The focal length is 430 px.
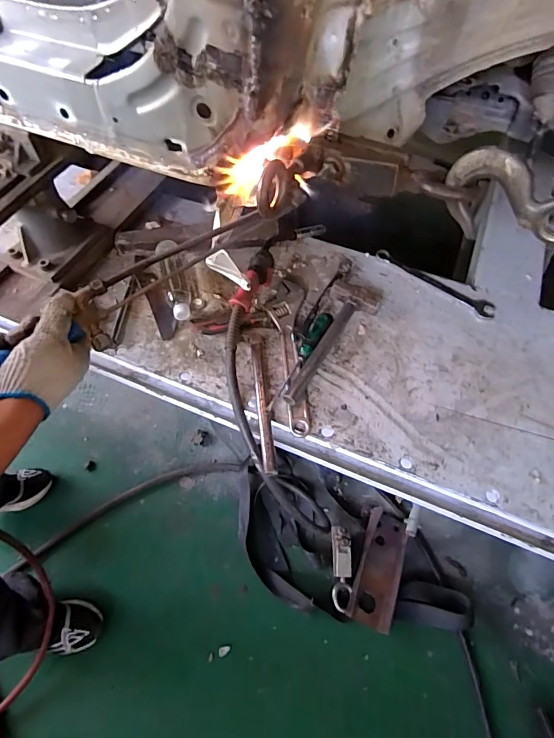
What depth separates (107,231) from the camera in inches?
39.25

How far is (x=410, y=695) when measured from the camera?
1061 millimetres

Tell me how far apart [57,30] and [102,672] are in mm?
1267

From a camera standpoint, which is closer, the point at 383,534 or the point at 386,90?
the point at 386,90

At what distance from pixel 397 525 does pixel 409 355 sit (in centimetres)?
58.2

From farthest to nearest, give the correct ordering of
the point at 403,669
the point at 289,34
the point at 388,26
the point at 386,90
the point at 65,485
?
1. the point at 65,485
2. the point at 403,669
3. the point at 386,90
4. the point at 388,26
5. the point at 289,34

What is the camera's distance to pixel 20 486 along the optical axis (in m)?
1.152

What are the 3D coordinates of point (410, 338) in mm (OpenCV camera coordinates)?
(280, -65, 906)

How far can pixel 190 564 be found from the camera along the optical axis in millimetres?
1148

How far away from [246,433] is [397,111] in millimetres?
579

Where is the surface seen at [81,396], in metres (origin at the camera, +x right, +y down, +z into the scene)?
(-0.628, 0.086, 1.372)

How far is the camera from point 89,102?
579mm

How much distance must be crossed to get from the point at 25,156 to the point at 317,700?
131.0cm

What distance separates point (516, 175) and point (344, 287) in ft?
1.561

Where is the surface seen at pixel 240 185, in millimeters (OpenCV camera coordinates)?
(-51, -258, 599)

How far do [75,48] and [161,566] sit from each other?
1114 mm

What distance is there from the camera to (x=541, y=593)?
1144 millimetres

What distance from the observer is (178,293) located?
891 millimetres

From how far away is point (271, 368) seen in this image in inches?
33.77

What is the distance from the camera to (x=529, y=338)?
3.036ft

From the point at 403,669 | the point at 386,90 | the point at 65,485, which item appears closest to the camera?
the point at 386,90

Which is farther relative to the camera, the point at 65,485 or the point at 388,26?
the point at 65,485

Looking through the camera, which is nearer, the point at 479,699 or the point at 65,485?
the point at 479,699
